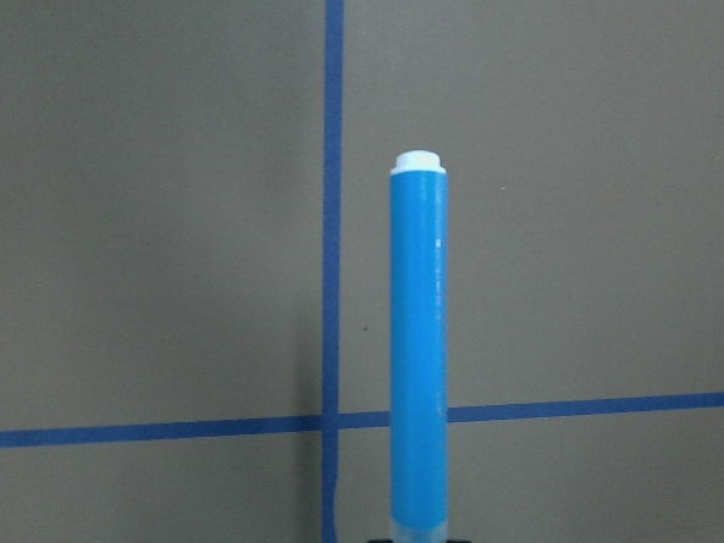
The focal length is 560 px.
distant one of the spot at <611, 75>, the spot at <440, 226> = The spot at <611, 75>
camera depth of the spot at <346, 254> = 13.4 in
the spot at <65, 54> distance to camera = 12.2 in
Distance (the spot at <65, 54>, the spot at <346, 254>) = 7.5 in
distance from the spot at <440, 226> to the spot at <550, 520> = 12.5 in
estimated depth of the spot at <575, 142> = 13.5 in
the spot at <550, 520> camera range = 14.9 in
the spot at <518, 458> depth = 14.5 in
